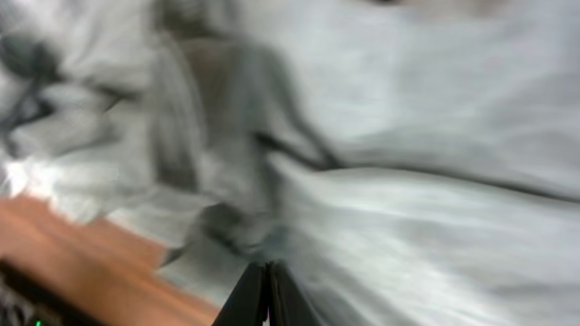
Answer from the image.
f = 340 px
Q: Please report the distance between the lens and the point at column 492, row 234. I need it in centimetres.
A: 14.0 centimetres
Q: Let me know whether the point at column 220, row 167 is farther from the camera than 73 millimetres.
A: yes
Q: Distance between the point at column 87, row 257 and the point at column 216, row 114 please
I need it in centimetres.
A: 25.3 centimetres
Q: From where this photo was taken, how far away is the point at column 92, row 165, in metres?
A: 0.225 metres
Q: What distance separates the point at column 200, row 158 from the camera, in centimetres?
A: 16.3 centimetres
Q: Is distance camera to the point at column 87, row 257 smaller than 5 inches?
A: no
